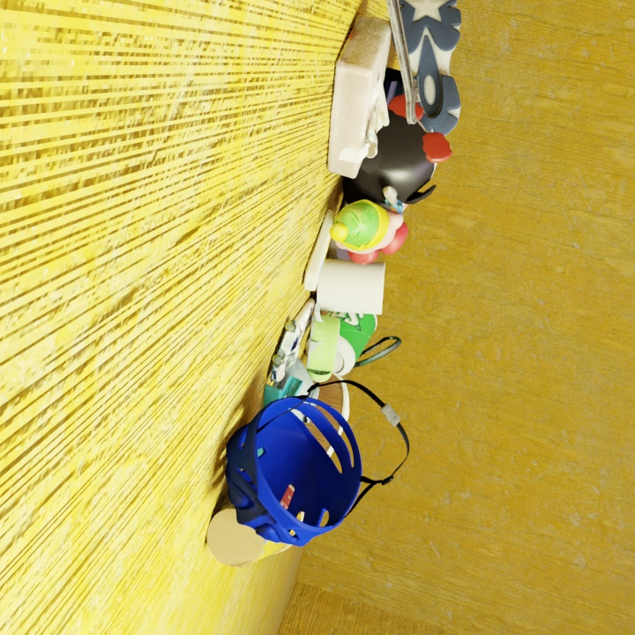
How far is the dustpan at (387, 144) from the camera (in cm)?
137.7
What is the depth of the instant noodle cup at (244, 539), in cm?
96.5
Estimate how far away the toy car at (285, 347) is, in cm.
105.0
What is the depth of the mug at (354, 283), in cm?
123.8
